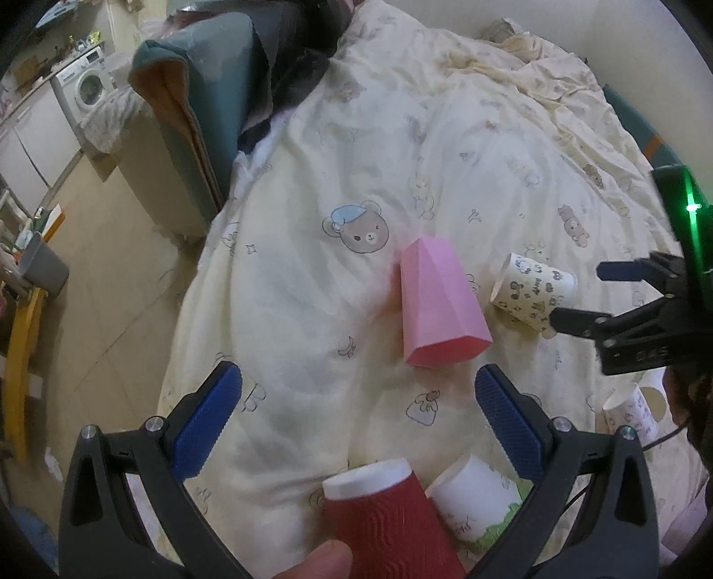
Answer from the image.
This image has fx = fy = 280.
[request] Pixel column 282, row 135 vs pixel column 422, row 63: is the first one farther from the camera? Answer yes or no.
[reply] No
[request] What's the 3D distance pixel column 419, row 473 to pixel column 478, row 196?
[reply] 30.5 cm
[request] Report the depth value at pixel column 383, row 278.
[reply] 21.9 cm
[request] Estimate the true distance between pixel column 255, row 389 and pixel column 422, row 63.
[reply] 68.4 cm
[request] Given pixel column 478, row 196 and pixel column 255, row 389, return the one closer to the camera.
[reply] Pixel column 255, row 389
